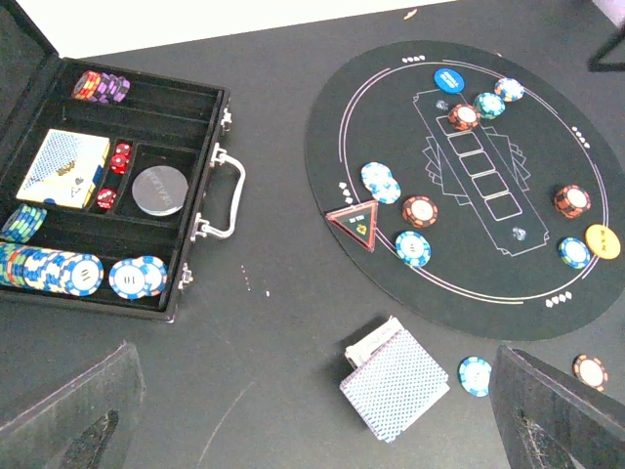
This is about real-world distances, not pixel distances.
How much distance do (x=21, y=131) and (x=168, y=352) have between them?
0.939 feet

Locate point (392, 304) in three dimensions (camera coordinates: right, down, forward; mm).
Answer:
(89, 76, 434)

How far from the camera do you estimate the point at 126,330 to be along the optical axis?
1.249 ft

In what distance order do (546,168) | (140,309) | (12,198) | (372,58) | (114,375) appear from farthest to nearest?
(372,58)
(546,168)
(12,198)
(140,309)
(114,375)

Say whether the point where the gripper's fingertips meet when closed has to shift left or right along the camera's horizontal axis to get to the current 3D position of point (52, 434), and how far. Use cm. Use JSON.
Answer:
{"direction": "left", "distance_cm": 4.5}

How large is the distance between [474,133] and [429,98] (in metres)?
0.085

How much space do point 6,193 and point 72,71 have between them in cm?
17.6

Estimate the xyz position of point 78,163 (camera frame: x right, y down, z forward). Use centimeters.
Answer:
(-25.9, -8.1, 41.8)

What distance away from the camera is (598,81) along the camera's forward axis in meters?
0.662

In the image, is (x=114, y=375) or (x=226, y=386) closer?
(x=114, y=375)

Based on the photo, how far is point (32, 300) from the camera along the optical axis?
1.138 feet

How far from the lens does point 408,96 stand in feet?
1.871

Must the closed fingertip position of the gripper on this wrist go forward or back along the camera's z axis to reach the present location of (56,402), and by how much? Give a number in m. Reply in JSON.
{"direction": "back", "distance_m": 0.029}

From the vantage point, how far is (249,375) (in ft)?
1.249

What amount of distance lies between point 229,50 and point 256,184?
0.230 meters

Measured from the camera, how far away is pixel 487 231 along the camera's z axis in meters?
0.493

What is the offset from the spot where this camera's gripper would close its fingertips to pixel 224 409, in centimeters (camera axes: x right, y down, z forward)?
(-8.6, 13.2, 26.9)

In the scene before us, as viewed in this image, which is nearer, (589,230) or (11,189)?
(11,189)

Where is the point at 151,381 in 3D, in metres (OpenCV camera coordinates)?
(-0.155, 0.139, 0.365)

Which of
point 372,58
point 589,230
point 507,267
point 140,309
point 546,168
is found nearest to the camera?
point 140,309

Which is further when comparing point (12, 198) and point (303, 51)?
point (303, 51)

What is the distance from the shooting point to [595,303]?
0.473 meters

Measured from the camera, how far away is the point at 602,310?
1.545 ft

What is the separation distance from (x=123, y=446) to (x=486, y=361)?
1.383 ft

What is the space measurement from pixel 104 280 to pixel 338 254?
0.820 ft

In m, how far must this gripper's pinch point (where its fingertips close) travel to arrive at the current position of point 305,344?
0.316

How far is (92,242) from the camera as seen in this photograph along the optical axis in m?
0.401
